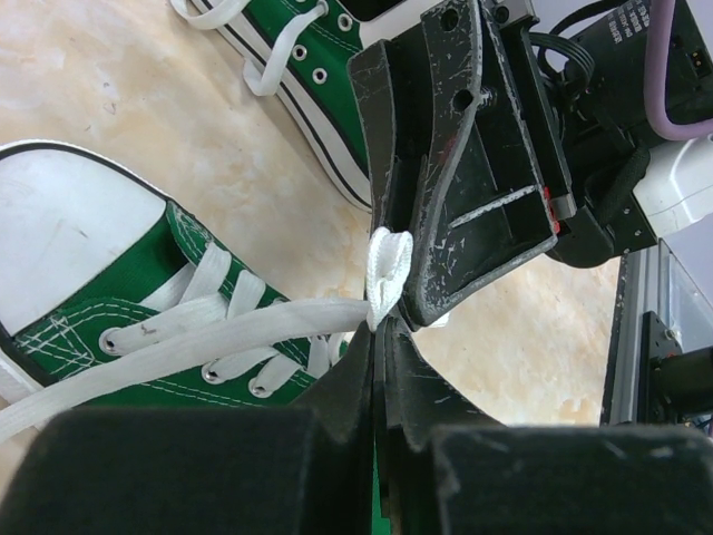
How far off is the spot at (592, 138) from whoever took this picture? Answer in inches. 10.0 inches
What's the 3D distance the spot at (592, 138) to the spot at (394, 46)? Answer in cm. 12.6 centimetres
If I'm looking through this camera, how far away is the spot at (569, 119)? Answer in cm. 24.8 centimetres
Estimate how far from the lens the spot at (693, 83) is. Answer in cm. 21.0 centimetres
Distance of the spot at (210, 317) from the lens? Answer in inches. 6.6 inches
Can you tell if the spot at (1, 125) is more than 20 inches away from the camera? no
